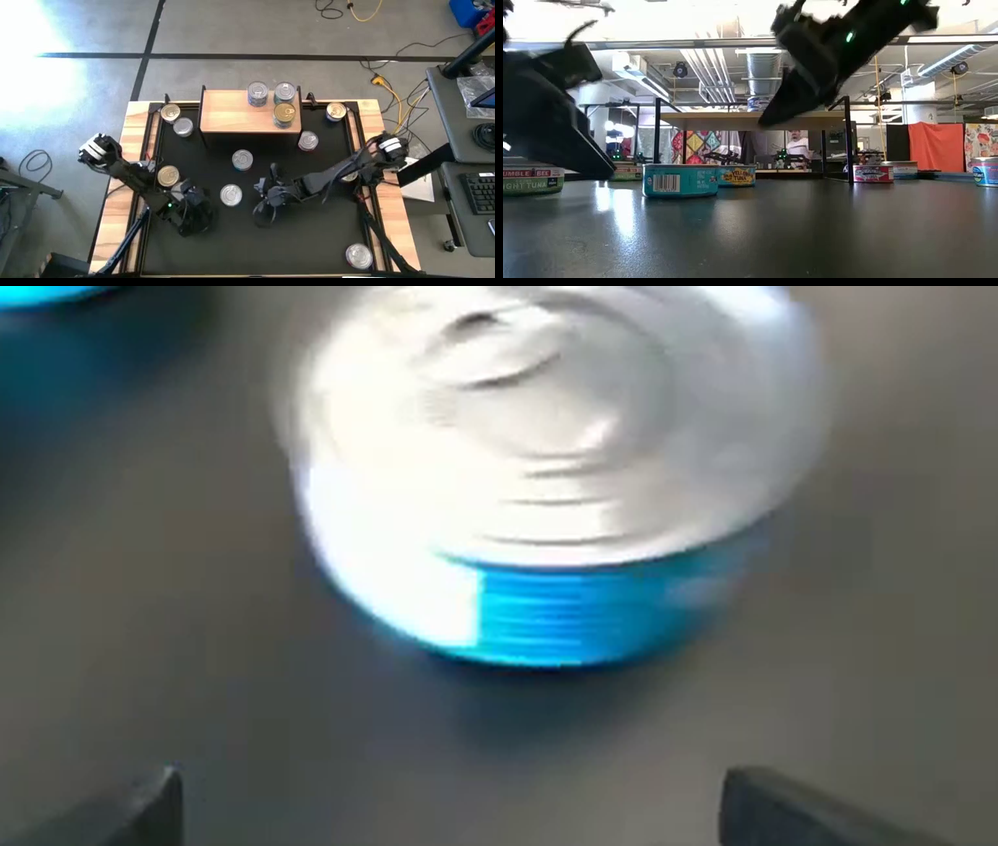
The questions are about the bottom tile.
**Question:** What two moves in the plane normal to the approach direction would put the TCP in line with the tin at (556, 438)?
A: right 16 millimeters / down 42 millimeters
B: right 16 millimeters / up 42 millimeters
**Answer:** B: right 16 millimeters / up 42 millimeters

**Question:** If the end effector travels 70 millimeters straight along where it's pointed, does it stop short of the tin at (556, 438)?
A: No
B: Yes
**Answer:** A: No

